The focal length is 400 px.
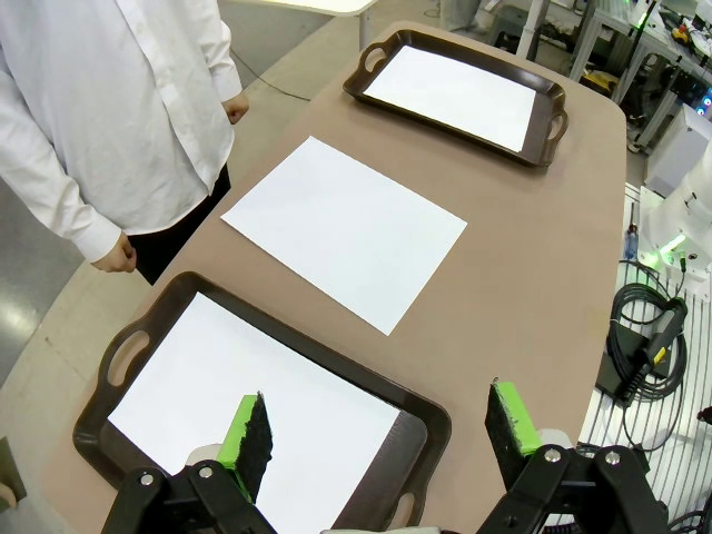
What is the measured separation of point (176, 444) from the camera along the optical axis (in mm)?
409

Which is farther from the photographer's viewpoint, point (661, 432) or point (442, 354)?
point (661, 432)

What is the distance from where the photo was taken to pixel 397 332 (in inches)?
19.43

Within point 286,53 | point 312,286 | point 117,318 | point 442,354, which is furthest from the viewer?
point 286,53

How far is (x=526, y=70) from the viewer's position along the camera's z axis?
72.3 cm

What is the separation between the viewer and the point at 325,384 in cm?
45.4

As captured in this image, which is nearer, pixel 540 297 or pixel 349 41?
pixel 540 297

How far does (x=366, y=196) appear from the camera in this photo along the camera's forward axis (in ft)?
1.936

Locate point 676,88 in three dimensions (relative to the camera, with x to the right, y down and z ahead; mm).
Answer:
(1695, -973, 1466)

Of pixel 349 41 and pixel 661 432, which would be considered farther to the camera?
pixel 349 41

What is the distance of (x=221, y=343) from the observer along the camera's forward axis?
47.1 centimetres

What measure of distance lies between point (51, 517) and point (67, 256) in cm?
109.1

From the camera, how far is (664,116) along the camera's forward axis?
1.614 m

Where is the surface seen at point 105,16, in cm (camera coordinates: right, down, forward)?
(-33.6, -34.4, 38.3)

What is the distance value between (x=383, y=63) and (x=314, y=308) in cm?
53.6

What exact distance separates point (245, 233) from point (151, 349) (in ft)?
0.679

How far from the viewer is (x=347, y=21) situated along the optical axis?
90.03 inches

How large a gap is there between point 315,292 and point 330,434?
181mm

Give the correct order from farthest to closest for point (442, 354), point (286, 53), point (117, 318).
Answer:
point (286, 53)
point (117, 318)
point (442, 354)

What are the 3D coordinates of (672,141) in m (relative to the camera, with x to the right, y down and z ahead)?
(1.583, -0.654, 1.488)

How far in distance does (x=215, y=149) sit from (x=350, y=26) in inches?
81.40

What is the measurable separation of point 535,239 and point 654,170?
1771 mm

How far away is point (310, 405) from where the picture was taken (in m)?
0.442
